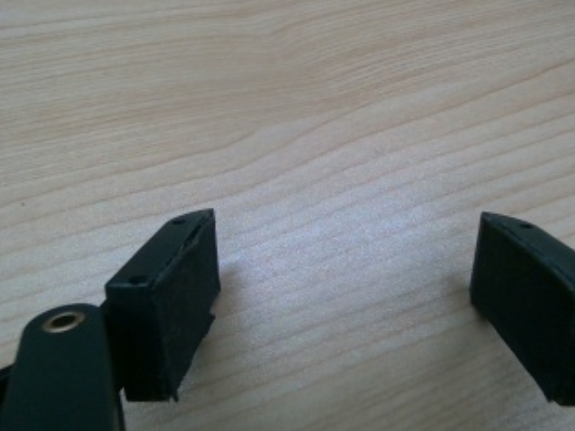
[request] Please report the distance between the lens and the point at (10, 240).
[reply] The point at (10, 240) sits about 0.115 metres away.
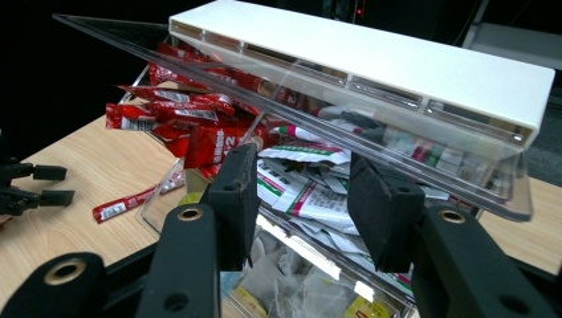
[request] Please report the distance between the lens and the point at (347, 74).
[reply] The point at (347, 74) sits about 0.167 metres away.
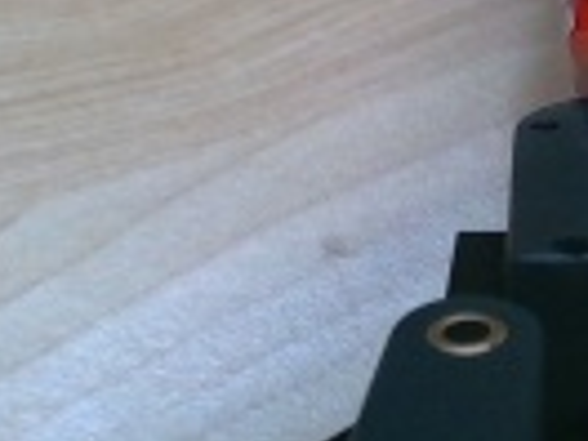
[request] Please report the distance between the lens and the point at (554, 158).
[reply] The point at (554, 158) sits about 0.089 metres away.
